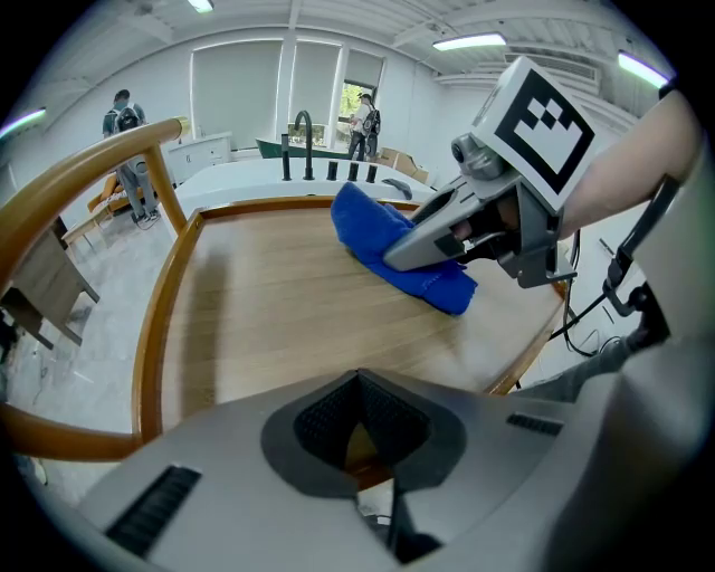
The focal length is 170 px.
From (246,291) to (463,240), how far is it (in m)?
0.179

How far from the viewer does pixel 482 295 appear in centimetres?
18.0

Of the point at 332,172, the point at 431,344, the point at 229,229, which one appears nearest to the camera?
the point at 431,344

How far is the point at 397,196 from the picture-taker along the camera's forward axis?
828 mm

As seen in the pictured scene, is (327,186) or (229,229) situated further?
(327,186)

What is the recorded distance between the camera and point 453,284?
14.4 cm

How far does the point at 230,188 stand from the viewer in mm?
519

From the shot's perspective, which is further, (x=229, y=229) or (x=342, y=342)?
(x=229, y=229)

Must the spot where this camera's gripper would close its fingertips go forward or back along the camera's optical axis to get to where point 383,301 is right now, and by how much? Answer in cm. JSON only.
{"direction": "forward", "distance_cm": 4.1}

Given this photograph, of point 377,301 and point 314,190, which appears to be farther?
point 314,190

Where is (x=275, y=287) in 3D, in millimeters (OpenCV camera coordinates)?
(-70, 0, 139)

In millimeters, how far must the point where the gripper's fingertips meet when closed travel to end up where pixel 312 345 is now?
41

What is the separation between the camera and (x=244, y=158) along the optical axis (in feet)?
7.493

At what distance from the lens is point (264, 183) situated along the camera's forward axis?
573mm

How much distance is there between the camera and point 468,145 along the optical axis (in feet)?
0.287

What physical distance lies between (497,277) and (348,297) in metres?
0.229

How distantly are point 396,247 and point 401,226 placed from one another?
0.024 meters

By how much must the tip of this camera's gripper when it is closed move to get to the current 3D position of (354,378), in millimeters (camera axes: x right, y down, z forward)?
(-9, 4, -12)

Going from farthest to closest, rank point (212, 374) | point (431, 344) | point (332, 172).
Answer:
point (332, 172), point (431, 344), point (212, 374)

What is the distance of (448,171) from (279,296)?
4202 millimetres

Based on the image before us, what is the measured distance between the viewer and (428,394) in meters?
0.067

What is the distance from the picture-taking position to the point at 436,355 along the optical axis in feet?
0.413

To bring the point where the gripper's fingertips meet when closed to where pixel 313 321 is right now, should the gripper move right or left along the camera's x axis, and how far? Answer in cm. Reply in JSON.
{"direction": "left", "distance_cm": 4.1}

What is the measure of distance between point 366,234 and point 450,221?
7.4 centimetres

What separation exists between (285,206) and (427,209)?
181mm

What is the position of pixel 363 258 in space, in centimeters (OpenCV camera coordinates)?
(0.8, -2.9, 16.6)

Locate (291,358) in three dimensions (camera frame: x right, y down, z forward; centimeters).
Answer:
(-4.5, 4.9, 10.7)
